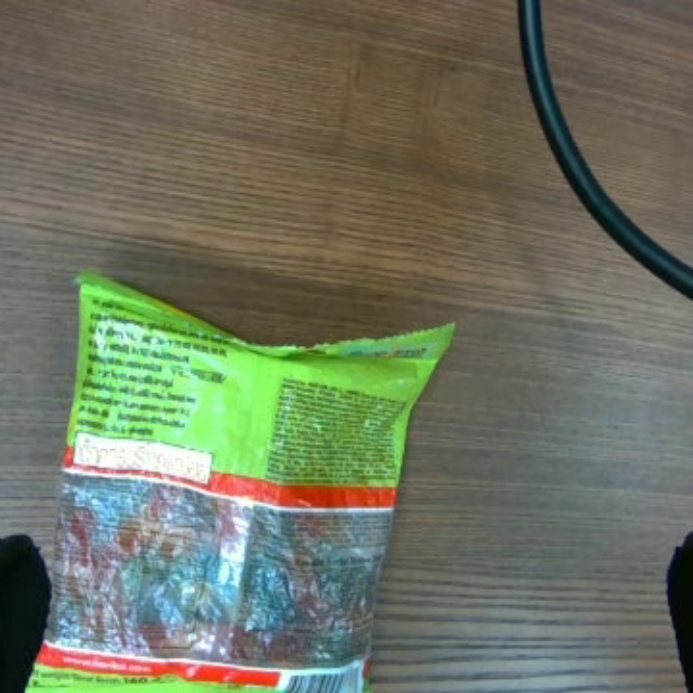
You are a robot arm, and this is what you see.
<question>How far is the green snack bag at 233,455 in front of your fingers, counting only the gripper's forward direction?
A: 11.8 centimeters B: 6.0 centimeters</question>
<answer>A: 11.8 centimeters</answer>
<question>Does the extended centerline of the gripper come within 4.8 centimeters of the green snack bag?
A: Yes B: No</question>
<answer>B: No</answer>
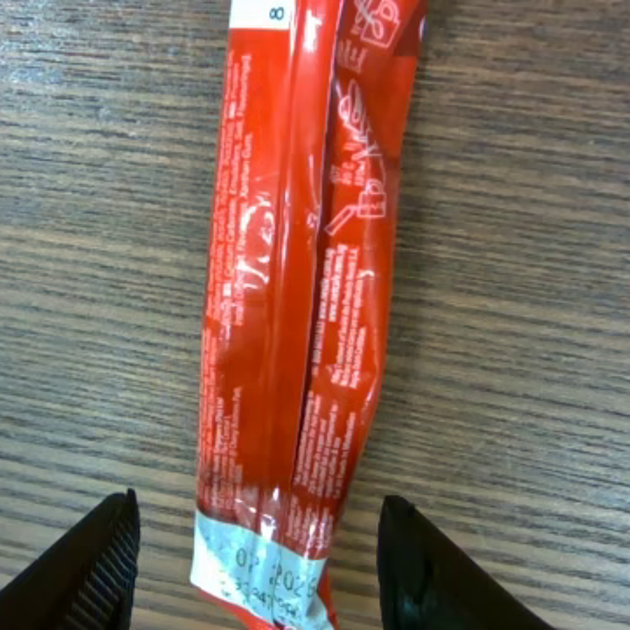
<question>How far is the long red packet at 322,53 in front of your fingers, counting only the gripper's forward direction?</question>
<answer>0.9 centimeters.</answer>
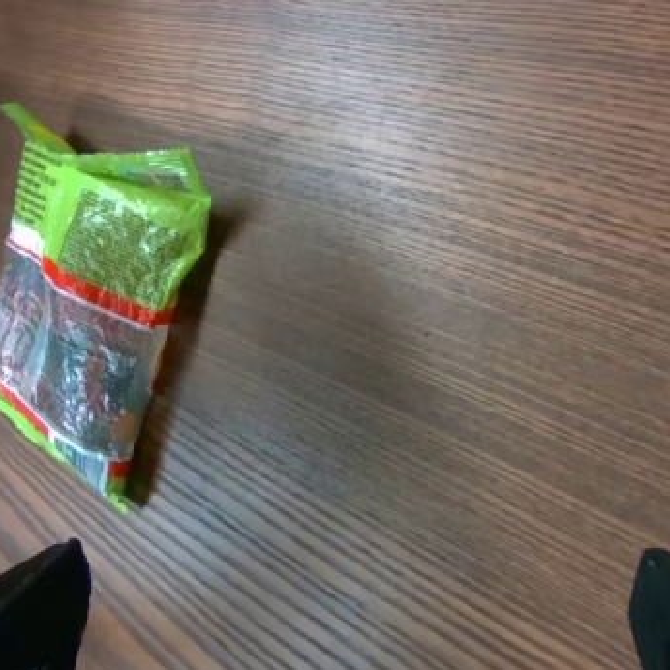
<question>How far is the green snack bag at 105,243 in front of your fingers, counting only the gripper's forward direction?
A: 39.7 centimeters B: 77.8 centimeters C: 20.3 centimeters D: 10.4 centimeters</question>
<answer>C: 20.3 centimeters</answer>
